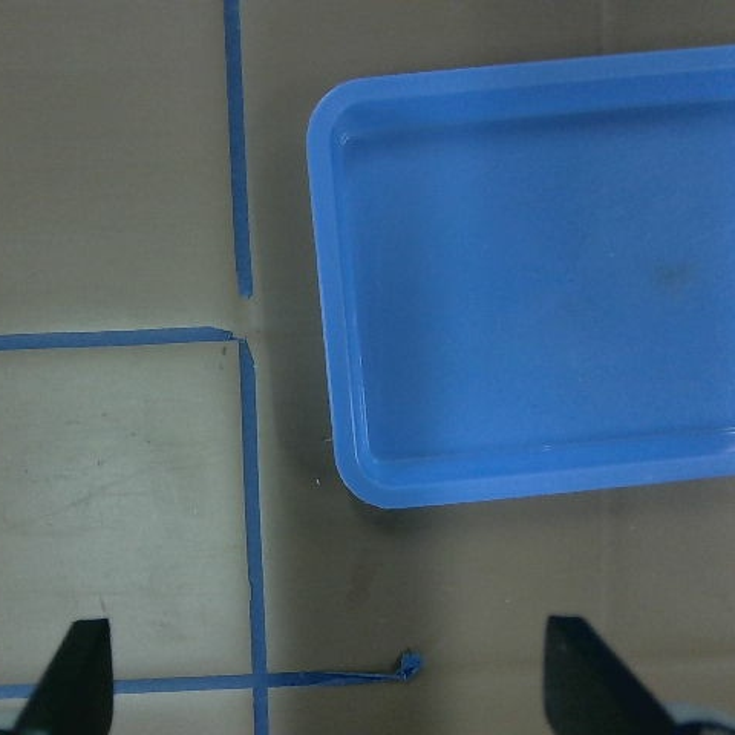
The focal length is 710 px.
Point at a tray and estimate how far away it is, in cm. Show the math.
Position in the image: (536, 230)
Endpoints: (531, 63), (569, 490)
Apparent span = sqrt((569 - 531)**2 + (490 - 63)**2) = 429 px
Actual span ~ 26.5 cm
Depth = focal length * actual span / apparent span = 710 * 26.5 / 429 = 43.9 cm
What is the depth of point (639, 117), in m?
0.461
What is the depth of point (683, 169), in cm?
46.4
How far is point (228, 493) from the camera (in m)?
0.480
